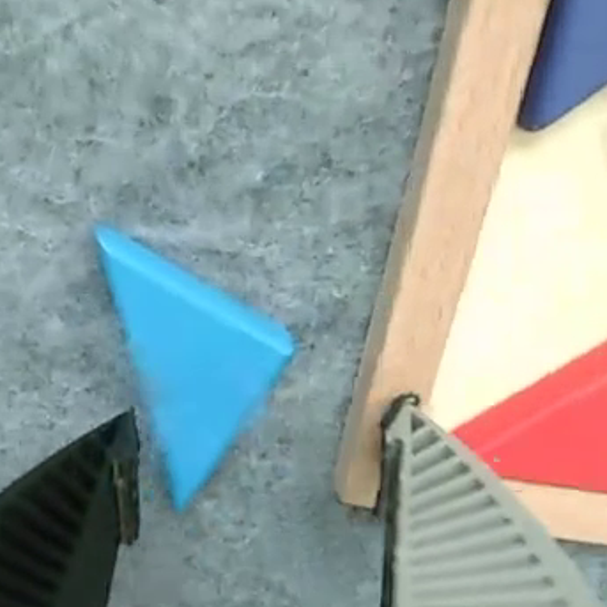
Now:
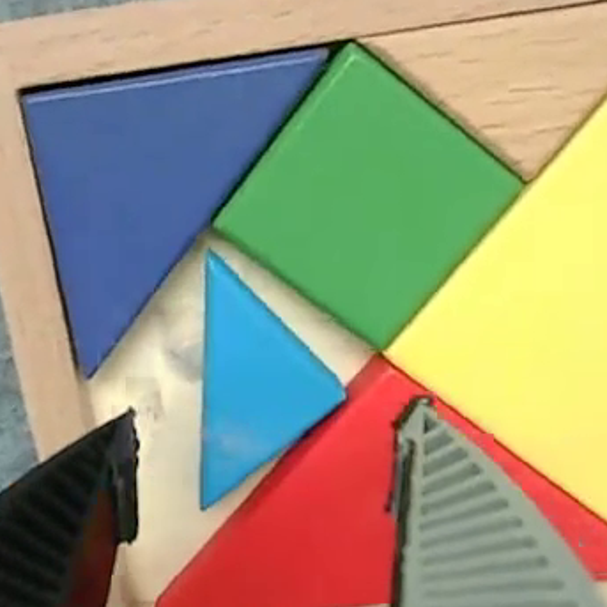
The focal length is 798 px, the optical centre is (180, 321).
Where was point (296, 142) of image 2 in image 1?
out of view
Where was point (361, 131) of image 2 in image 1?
out of view
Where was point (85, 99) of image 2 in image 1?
out of view
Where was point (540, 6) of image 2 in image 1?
out of view
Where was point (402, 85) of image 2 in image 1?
out of view
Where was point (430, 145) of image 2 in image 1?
out of view
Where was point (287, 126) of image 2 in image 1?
out of view
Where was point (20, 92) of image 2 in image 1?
out of view
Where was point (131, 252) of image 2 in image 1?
out of view
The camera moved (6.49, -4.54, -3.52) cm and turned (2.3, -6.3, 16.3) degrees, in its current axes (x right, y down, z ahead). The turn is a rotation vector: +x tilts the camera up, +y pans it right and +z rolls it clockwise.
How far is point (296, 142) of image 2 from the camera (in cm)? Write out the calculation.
Match in image 1: out of view, so can't triangulate
Depth by eye ≈ 12.4 cm
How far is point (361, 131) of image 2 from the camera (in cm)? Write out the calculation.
Match in image 1: out of view, so can't triangulate
Depth by eye ≈ 12.3 cm
